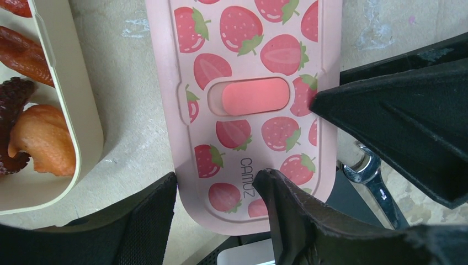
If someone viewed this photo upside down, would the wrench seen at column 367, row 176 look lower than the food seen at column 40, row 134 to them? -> no
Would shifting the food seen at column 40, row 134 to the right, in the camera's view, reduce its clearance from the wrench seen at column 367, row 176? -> yes
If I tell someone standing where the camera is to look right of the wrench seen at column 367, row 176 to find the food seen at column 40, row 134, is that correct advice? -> no
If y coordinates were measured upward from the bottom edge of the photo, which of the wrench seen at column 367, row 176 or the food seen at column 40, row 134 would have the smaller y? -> the wrench
